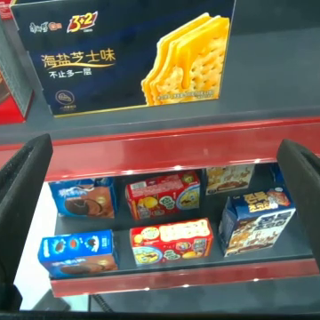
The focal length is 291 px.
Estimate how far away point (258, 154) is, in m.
0.259
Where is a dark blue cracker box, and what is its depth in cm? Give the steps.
Pixel: (123, 53)
Edge pixels: (29, 57), (225, 57)
Apparent size = 225 - 29 = 196 px
Real size ≈ 15.4 cm
Distance from the camera = focal length × real size / apparent size = 291 × 15.4 / 196 = 22.9 cm
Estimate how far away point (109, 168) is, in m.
0.260
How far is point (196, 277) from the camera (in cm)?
54.3
